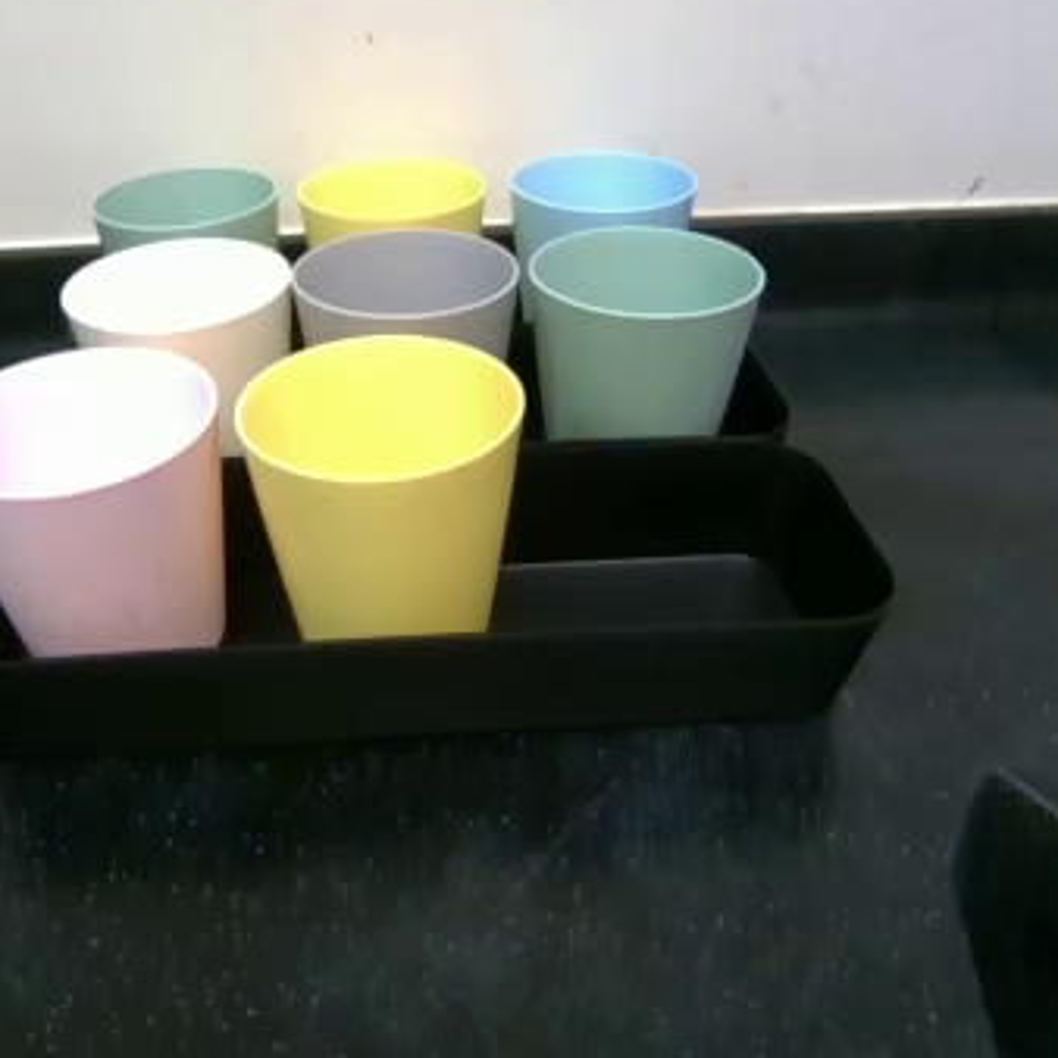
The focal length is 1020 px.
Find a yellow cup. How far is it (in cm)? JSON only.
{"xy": [380, 417], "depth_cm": 30.3}
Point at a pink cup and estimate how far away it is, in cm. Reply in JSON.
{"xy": [67, 449], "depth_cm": 30.0}
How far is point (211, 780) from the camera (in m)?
0.281
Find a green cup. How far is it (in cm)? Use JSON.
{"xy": [624, 336], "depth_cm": 32.9}
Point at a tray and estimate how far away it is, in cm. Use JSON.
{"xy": [693, 586], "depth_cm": 34.0}
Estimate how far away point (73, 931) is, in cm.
24.4
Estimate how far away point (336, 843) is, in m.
0.263
